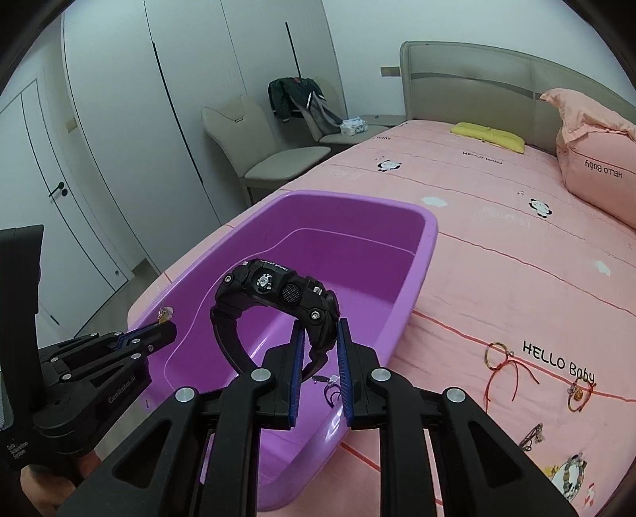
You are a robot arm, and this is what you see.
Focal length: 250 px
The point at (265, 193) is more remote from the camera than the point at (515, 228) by 82.6cm.
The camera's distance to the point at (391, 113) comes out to 169.2cm.
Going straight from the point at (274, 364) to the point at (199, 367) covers 28.7cm.
